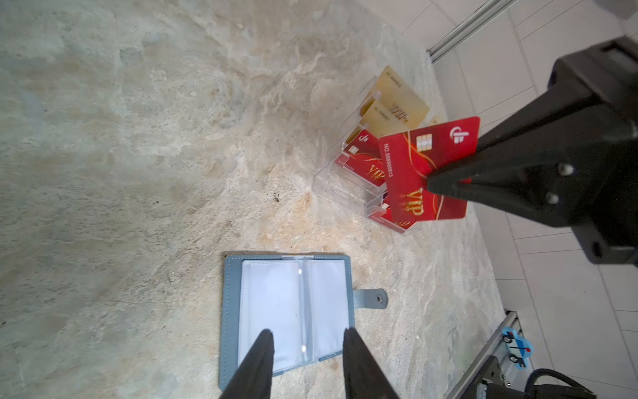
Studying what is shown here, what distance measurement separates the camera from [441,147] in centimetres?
14.0

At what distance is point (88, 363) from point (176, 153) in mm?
160

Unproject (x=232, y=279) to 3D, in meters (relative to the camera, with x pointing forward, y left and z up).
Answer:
(0.205, 0.069, -0.057)

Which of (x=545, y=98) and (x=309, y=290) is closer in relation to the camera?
(x=545, y=98)

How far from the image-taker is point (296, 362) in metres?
0.221

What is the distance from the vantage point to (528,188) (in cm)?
14.3

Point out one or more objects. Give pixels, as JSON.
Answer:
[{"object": "acrylic stand", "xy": [340, 188]}]

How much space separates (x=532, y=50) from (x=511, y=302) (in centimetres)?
61.0

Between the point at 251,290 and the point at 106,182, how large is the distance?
0.467 feet

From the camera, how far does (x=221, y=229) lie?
216 millimetres

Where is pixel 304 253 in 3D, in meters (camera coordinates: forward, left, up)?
(0.264, 0.004, -0.046)

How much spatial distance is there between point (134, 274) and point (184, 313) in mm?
48

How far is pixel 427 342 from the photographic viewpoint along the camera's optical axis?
1.188 feet

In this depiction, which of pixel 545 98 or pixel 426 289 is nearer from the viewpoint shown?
pixel 545 98

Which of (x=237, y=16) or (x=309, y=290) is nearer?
(x=309, y=290)

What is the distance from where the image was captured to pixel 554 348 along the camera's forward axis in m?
0.550

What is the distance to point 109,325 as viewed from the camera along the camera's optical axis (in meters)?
0.157

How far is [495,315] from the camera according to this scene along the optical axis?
53.9cm
